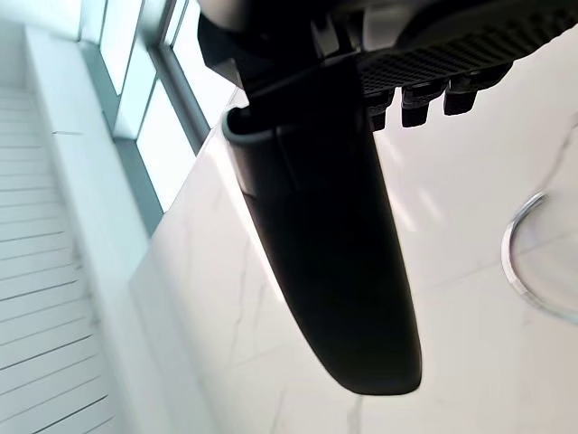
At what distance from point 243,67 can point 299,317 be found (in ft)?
0.177

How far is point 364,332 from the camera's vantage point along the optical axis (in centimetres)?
6.5

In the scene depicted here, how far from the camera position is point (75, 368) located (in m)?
1.029

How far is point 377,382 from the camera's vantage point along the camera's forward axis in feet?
0.240

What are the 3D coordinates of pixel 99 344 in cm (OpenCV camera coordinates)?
(-79.5, 50.7, 110.5)

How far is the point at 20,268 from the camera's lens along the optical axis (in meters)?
1.070

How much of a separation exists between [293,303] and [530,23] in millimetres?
71

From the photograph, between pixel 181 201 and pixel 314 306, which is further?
pixel 181 201

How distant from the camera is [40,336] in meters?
1.013

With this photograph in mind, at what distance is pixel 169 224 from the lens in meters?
0.938

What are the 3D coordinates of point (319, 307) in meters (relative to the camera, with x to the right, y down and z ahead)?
(0.005, 0.020, 0.062)

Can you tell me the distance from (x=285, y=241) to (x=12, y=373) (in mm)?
1438

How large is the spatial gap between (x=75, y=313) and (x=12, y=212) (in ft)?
1.684

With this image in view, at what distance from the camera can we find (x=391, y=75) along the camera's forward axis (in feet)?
0.215

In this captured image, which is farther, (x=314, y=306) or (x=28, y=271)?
(x=28, y=271)

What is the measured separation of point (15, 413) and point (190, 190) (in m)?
1.008

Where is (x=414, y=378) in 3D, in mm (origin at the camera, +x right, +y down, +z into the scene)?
(32, 42, 73)

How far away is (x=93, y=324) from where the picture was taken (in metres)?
1.125

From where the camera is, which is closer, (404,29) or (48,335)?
(404,29)

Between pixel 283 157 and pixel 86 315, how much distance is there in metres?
1.439

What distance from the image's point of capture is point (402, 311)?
2.50 inches
